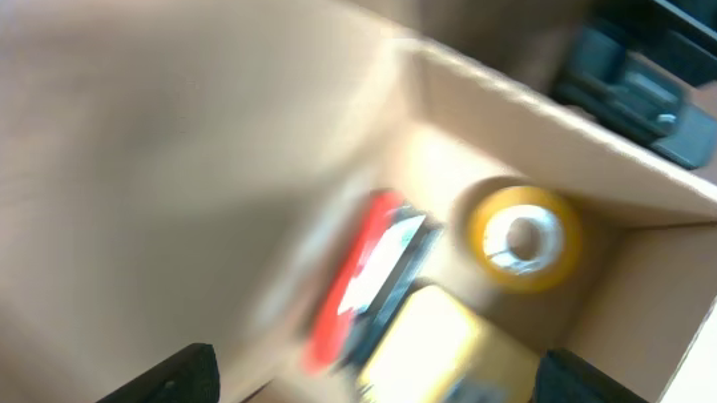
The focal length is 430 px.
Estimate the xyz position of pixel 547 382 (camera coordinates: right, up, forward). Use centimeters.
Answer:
(3.9, -3.8, 8.7)

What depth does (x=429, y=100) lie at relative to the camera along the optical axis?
21.5 centimetres

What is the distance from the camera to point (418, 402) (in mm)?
231

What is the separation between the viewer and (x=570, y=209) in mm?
234

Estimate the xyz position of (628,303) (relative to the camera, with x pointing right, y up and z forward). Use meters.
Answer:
(0.122, -0.046, 0.189)

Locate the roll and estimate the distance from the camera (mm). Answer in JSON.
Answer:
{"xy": [523, 237], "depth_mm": 240}

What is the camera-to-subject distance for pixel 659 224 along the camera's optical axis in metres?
0.194

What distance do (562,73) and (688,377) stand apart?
0.617 ft

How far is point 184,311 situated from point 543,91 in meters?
0.222

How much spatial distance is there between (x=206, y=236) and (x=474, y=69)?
12.1 centimetres

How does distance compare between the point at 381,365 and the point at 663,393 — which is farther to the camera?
the point at 381,365

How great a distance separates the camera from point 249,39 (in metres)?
0.180

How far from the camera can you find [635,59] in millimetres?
145

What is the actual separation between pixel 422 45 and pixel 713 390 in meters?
0.235

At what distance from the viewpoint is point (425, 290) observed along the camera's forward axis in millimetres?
240

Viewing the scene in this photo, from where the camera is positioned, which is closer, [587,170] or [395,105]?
[587,170]

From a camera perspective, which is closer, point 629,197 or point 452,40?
point 629,197

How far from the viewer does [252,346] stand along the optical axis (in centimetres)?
19.0
